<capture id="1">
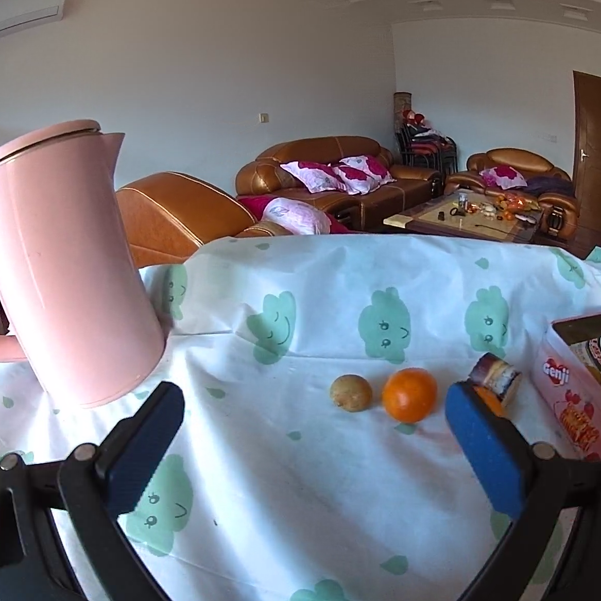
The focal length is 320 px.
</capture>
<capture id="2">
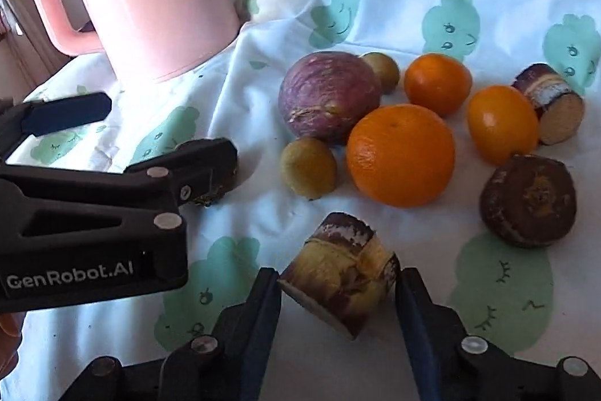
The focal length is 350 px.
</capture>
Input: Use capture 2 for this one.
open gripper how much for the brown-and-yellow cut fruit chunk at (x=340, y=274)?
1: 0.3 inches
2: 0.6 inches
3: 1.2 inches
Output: 3: 1.2 inches
